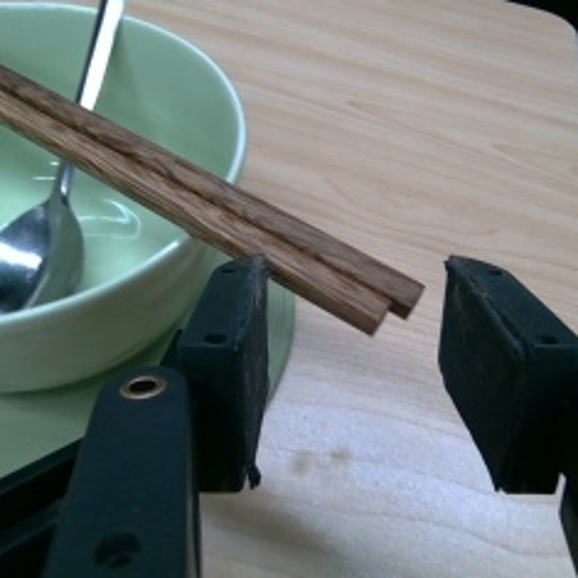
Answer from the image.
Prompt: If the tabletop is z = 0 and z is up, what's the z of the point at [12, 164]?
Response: ~2.6 cm.

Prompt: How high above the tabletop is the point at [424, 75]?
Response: ~0.0 cm.

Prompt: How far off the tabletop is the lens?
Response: ~15.6 cm.

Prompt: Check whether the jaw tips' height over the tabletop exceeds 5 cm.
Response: Yes.

